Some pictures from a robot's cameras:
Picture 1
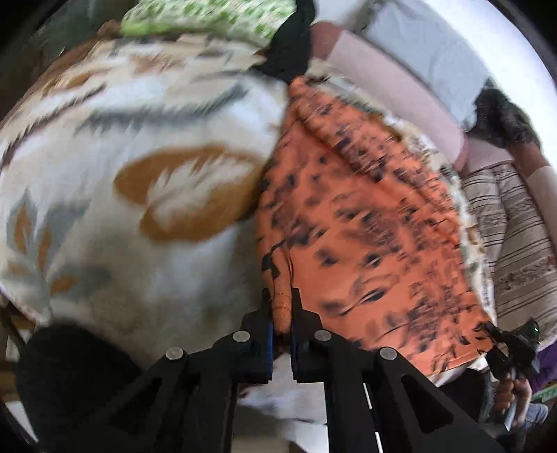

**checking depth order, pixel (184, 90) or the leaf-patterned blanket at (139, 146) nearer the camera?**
leaf-patterned blanket at (139, 146)

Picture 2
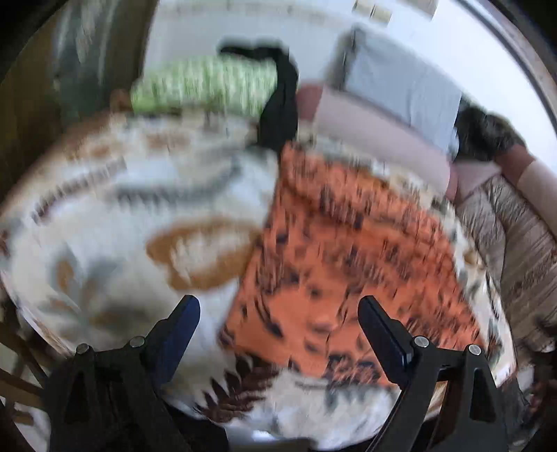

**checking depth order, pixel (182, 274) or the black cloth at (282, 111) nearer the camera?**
pixel (182, 274)

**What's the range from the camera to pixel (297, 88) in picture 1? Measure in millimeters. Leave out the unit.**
311

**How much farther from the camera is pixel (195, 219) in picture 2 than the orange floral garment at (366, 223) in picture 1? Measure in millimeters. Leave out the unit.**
38

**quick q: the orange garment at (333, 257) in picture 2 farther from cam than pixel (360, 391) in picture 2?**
yes

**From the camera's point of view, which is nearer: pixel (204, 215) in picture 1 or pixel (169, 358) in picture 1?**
pixel (169, 358) in picture 1

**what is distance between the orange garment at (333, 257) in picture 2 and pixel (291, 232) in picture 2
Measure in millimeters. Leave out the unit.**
68

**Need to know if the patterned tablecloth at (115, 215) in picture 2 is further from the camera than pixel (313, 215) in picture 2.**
no

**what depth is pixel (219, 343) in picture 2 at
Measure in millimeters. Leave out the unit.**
175

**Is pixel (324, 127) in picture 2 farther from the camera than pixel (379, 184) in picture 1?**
yes

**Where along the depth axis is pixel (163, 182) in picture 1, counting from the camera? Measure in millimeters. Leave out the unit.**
161

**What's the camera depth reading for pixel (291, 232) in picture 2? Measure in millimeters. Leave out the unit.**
294

